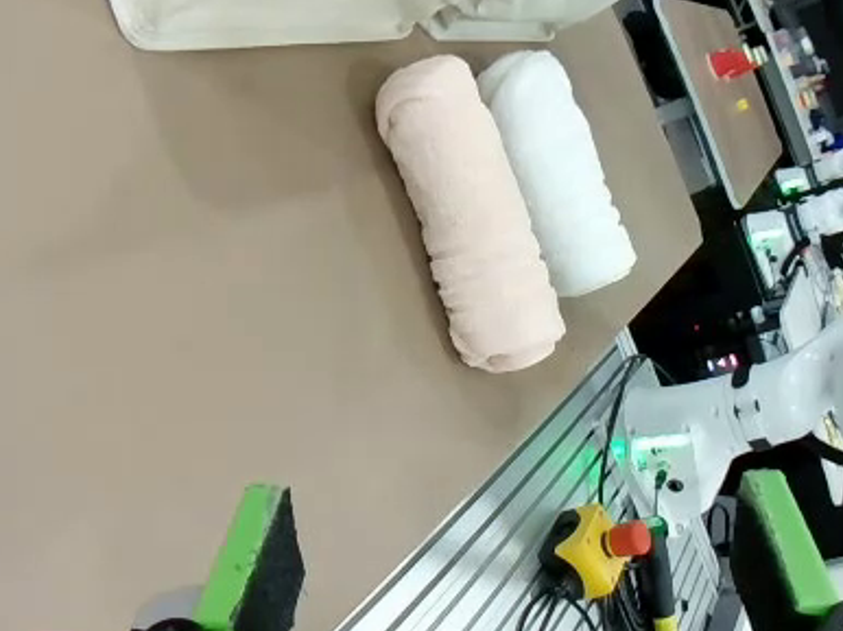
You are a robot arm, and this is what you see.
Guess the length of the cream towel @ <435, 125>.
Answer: 214 millimeters
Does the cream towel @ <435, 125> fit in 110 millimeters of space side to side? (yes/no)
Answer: Yes
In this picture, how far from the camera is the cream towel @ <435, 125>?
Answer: 506 millimeters
